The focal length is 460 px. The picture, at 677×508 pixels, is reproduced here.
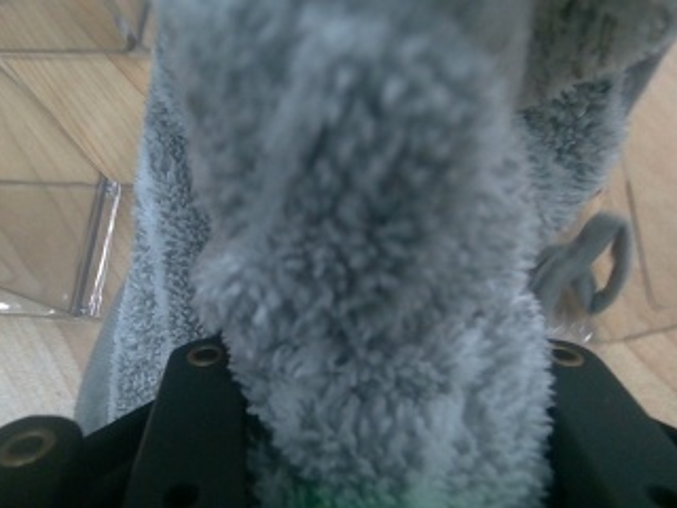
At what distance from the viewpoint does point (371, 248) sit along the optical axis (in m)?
0.062

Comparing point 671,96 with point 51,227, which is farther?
point 671,96

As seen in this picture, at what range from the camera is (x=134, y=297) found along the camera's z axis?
0.101m

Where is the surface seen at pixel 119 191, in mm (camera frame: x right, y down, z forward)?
(-75, -21, 153)

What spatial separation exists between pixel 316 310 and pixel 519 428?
31 millimetres

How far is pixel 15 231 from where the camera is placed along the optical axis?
5.81 inches

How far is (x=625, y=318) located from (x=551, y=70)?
4.01 inches

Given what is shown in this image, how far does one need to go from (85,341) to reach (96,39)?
0.117 m

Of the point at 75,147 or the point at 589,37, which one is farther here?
the point at 75,147

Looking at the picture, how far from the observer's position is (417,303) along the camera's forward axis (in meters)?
0.063

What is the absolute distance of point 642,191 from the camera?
0.156 metres

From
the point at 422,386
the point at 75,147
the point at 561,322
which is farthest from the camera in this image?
the point at 75,147

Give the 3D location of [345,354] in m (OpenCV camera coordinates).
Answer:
(0.001, 0.014, 0.063)

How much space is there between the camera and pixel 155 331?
99mm

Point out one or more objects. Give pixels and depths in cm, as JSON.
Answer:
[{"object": "fluffy grey cloth", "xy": [364, 276], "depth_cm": 6.2}]

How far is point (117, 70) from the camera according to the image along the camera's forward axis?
6.62 inches

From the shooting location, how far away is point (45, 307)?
14.0cm

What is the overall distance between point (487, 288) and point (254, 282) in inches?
1.30
